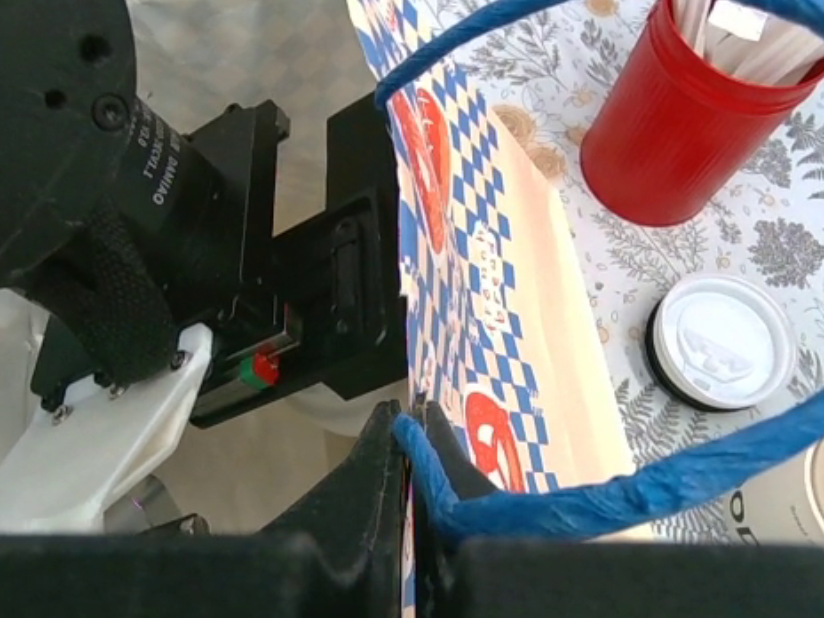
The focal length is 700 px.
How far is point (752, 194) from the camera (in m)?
0.54
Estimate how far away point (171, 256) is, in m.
0.17
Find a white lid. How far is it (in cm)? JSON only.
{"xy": [721, 336], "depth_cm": 45.9}
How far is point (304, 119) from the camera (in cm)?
23.2
